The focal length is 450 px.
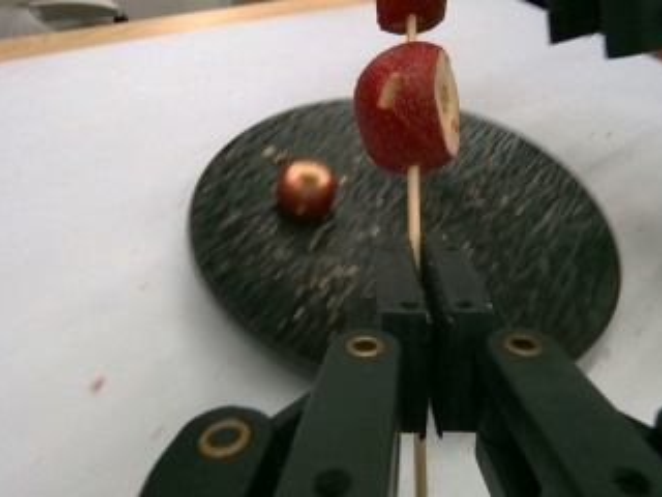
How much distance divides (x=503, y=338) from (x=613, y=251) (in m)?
0.179

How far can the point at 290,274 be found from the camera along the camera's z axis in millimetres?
200

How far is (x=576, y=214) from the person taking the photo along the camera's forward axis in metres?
0.227

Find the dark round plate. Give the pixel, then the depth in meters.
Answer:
(530, 257), 0.214 meters

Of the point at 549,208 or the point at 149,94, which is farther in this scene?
the point at 149,94

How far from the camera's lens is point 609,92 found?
372 millimetres

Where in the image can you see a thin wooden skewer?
[412,212]

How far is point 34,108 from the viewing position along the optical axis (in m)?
0.308

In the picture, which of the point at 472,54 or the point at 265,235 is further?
the point at 472,54

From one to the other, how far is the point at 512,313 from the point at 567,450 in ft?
0.505

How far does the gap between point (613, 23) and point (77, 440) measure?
24.1 centimetres

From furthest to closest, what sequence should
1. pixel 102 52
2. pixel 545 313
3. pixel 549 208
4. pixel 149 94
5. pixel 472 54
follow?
pixel 472 54 > pixel 102 52 > pixel 149 94 > pixel 549 208 > pixel 545 313

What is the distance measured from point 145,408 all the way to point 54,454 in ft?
0.098

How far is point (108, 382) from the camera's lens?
17.8cm

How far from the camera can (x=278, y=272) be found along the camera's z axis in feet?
0.657

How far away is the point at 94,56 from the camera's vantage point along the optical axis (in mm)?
365

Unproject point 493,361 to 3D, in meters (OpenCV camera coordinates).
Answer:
(0.023, 0.016, 0.061)

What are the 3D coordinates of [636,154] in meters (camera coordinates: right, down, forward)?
(0.221, -0.068, 0.306)

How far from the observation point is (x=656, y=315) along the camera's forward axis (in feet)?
0.678
